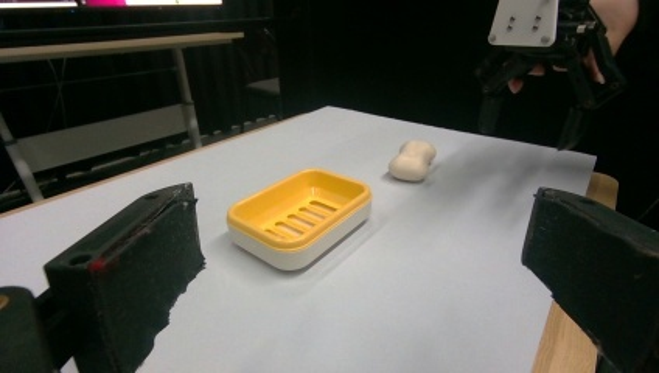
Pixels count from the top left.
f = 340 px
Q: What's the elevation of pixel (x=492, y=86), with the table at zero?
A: 125 mm
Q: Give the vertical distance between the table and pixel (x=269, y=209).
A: 19 mm
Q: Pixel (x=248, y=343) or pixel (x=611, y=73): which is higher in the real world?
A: Pixel (x=611, y=73)
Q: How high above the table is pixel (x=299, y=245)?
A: 30 mm
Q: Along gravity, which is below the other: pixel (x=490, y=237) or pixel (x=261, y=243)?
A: Pixel (x=490, y=237)
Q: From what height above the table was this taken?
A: 195 mm
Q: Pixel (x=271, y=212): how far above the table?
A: 16 mm
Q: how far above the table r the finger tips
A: 137 mm
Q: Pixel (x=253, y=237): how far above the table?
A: 30 mm
